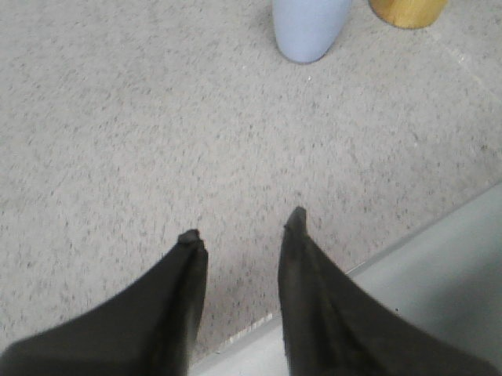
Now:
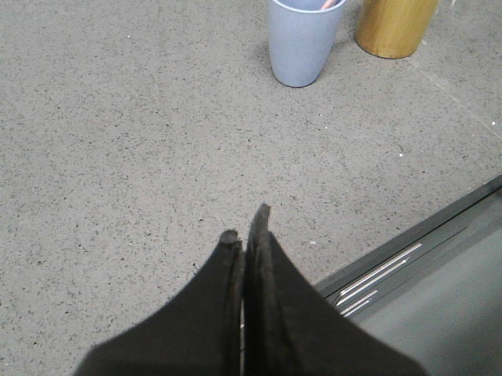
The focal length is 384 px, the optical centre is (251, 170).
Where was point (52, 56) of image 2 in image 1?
[30, 22]
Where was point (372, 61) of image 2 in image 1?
[387, 31]
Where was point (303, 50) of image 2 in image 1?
[313, 25]
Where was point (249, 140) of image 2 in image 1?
[250, 127]
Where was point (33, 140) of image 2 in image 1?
[13, 125]
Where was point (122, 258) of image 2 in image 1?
[117, 260]
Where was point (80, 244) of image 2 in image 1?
[71, 245]
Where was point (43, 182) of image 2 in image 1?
[27, 175]
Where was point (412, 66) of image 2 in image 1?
[432, 39]
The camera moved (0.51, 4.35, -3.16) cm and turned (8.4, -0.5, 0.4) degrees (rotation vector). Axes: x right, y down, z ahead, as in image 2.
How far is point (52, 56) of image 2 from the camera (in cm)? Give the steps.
In image 1: (30, 22)
Lens distortion: small
Corrected for the turn = (30, 22) rotated by (-8.4, 0.5, -0.4) degrees = (43, 86)
Shift in y = 86 - 56 = 30 px
Pixels from centre = 86 - 170 = -84 px
Depth = (focal length × move down - pixels from centre × move ahead) / shift = (384 × 4.35 - (-84) × (-3.16)) / 30 = (1670.4 - 265.44) / 30 = 1404.96 / 30 = 46.8 cm
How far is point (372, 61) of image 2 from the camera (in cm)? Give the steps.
In image 1: (387, 31)
Lens distortion: small
Corrected for the turn = (387, 31) rotated by (-8.4, 0.5, -0.4) degrees = (384, 91)
Shift in y = 91 - 61 = 30 px
Pixels from centre = 91 - 170 = -79 px
Depth = (focal length × move down - pixels from centre × move ahead) / shift = (384 × 4.35 - (-79) × (-3.16)) / 30 = (1670.4 - 249.64) / 30 = 1420.76 / 30 = 47.4 cm
